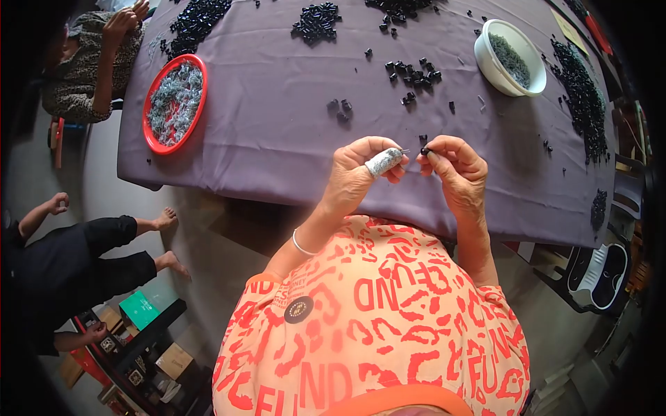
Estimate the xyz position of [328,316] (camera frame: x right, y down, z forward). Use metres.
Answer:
(-0.002, 0.099, 0.190)

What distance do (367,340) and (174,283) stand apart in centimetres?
157.4

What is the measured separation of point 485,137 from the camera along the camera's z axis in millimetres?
299

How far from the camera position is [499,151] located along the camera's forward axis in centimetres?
29.8

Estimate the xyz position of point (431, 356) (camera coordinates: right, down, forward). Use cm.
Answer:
(8.5, 12.0, 13.5)

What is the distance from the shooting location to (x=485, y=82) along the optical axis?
268 mm

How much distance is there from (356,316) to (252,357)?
0.11 metres

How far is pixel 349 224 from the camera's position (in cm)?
32.1

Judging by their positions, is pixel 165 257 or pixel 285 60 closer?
pixel 285 60

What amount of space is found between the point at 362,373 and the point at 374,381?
0.01m

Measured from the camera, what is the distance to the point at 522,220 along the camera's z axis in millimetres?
325

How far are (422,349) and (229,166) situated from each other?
41.8cm

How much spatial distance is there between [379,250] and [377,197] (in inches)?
4.20

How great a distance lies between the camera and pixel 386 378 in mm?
127

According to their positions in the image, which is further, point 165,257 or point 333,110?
point 165,257

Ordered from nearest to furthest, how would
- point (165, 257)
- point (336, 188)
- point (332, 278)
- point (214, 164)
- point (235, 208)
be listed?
1. point (332, 278)
2. point (336, 188)
3. point (214, 164)
4. point (235, 208)
5. point (165, 257)

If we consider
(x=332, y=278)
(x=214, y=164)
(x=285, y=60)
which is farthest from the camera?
(x=214, y=164)

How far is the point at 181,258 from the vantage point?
1.07 metres

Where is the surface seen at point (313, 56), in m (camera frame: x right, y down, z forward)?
(-0.030, -0.284, 0.307)

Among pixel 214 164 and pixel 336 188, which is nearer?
pixel 336 188

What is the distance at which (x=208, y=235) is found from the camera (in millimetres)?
1009

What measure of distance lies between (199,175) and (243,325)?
12.85 inches

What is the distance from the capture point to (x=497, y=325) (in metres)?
0.16
